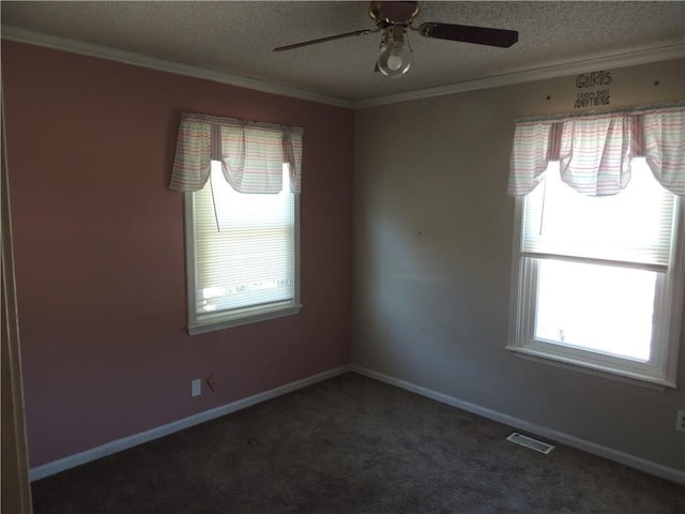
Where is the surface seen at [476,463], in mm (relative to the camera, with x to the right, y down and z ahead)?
(834, 1280, 3000)

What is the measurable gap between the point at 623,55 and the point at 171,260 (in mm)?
3037

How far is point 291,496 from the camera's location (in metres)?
2.66

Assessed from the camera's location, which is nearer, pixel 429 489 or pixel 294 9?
pixel 294 9

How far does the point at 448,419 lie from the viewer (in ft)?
11.8

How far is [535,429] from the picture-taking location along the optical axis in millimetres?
3357

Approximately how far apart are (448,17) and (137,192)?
2.07m

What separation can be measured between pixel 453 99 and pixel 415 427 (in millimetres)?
2427

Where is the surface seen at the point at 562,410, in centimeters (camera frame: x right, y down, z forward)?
(147, 103, 324)

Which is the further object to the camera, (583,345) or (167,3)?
(583,345)

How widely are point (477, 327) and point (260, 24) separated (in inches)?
99.4

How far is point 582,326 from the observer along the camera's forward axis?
3.16m

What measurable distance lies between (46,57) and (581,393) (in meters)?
3.76

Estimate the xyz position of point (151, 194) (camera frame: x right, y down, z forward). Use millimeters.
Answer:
(-1223, -401, 3092)

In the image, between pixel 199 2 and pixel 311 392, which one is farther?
pixel 311 392

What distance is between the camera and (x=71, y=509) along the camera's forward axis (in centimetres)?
250

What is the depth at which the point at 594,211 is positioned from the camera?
303 cm

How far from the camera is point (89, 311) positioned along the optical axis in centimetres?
289

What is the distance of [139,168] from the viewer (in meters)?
3.02

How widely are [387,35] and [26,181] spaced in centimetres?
205

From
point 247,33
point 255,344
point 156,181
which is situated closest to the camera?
point 247,33

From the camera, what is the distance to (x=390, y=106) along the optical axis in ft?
13.2

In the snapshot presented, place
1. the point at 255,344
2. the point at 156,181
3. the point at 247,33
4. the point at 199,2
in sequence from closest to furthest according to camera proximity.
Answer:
the point at 199,2 < the point at 247,33 < the point at 156,181 < the point at 255,344
